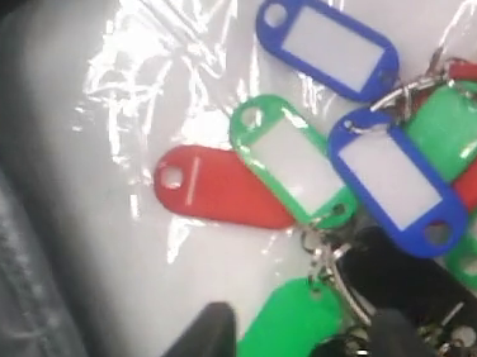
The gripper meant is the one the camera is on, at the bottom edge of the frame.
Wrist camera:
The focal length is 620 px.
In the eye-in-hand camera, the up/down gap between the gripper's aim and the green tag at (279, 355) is 3.0 cm down.
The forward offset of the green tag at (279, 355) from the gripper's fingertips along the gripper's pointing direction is 4.2 cm.
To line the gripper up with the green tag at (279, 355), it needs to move 0.6 cm left.
